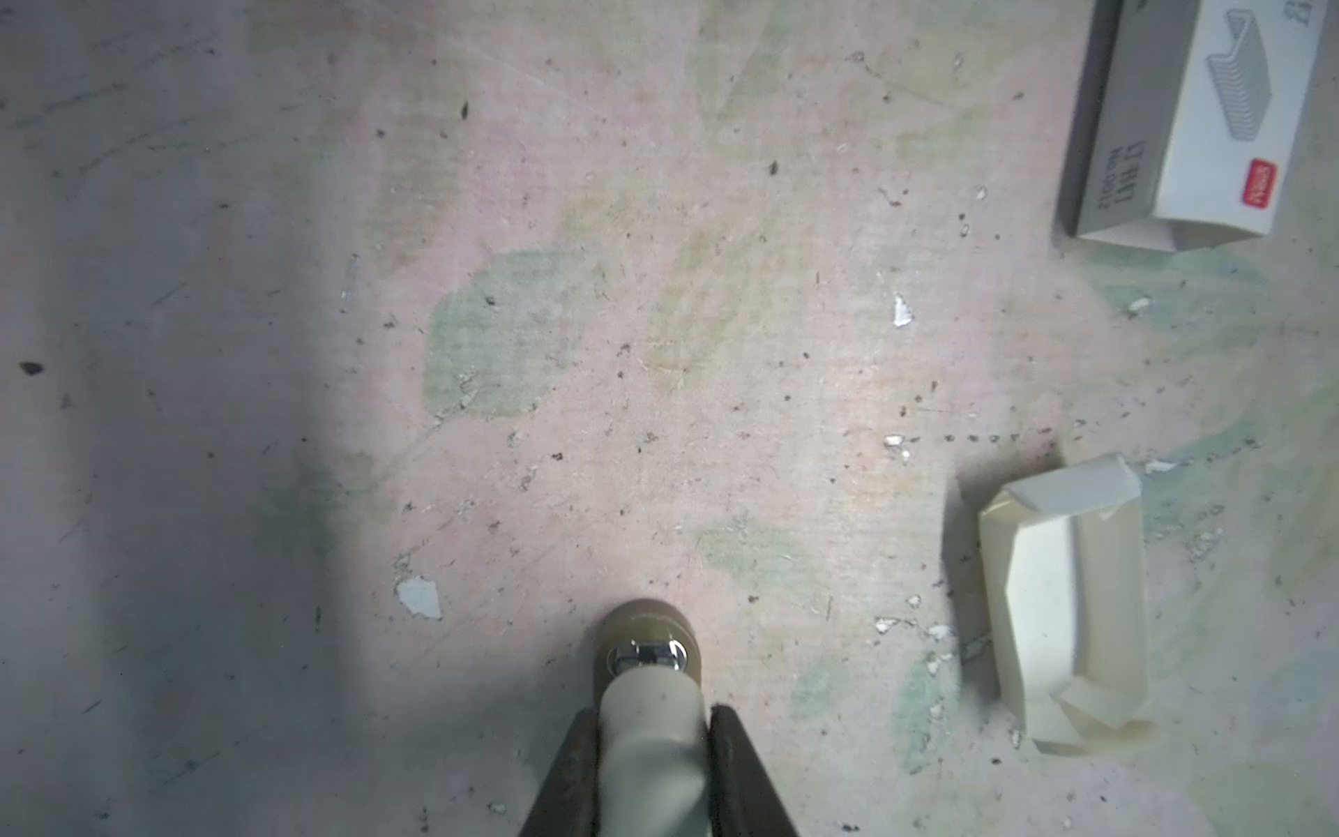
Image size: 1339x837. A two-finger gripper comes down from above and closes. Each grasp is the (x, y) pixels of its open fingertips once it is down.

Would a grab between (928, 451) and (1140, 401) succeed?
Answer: No

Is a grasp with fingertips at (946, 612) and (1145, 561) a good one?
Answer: Yes

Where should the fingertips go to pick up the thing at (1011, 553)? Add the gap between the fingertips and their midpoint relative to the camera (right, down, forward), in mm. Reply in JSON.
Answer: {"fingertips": [[933, 550], [1160, 622]], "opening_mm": 71, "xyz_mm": [107, 33, 126]}

